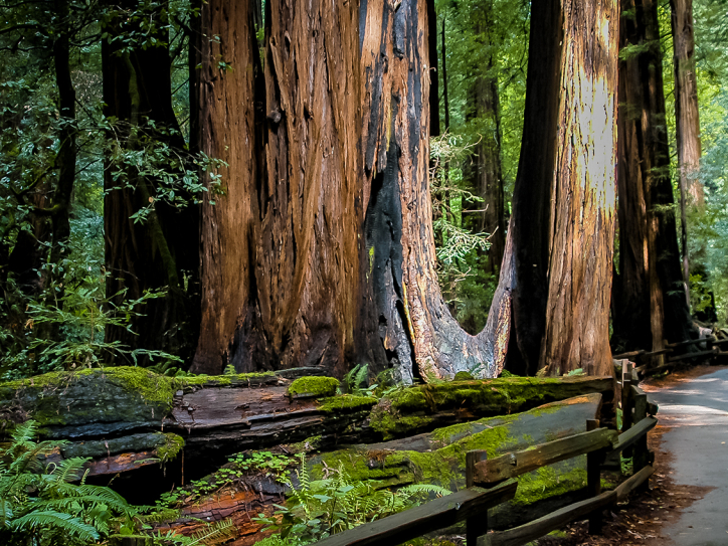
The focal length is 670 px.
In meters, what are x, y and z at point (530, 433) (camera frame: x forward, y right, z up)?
(6.37, 1.62, -1.56)

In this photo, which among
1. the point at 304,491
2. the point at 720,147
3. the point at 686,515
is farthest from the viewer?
the point at 720,147

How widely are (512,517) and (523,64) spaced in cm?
1312

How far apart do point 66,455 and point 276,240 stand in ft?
11.6

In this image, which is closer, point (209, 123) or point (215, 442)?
point (215, 442)

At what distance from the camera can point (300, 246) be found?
291 inches

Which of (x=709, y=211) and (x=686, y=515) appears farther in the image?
(x=709, y=211)

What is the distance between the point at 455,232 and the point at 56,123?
6.10 m

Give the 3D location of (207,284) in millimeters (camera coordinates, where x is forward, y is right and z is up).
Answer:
(8322, -1883, -139)

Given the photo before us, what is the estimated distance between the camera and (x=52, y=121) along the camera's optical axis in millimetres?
7657

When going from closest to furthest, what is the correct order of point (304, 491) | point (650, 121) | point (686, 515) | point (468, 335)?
point (304, 491) < point (686, 515) < point (468, 335) < point (650, 121)

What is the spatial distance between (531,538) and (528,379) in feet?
7.30

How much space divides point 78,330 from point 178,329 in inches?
68.0

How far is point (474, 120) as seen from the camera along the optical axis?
1615 cm

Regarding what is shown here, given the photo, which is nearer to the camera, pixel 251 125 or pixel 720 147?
pixel 251 125

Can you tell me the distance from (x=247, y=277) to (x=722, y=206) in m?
31.0

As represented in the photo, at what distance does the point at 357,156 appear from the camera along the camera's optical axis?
758 centimetres

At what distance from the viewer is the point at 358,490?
15.6 feet

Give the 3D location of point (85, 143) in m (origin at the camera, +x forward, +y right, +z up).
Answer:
(7.88, -3.11, 1.45)

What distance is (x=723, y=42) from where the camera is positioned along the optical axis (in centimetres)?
2079

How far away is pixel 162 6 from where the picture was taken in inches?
311

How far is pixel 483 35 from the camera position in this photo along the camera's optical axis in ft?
50.0

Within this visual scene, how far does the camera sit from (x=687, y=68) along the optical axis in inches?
853
